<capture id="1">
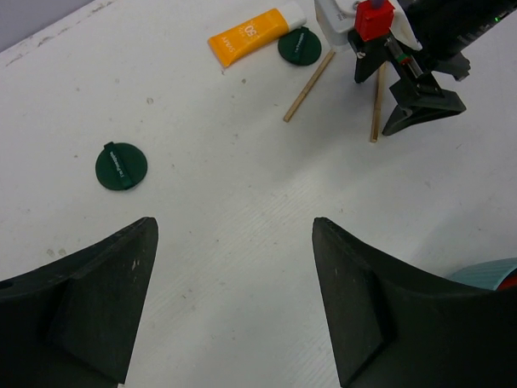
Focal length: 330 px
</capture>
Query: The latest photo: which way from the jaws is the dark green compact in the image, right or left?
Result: left
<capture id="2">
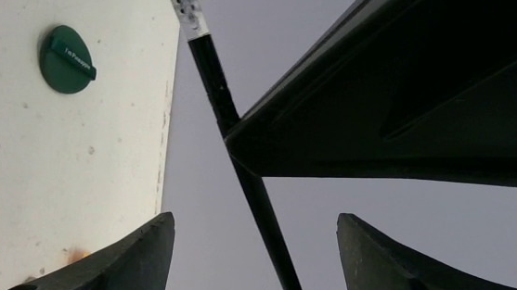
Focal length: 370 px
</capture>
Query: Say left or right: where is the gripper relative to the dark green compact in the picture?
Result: right
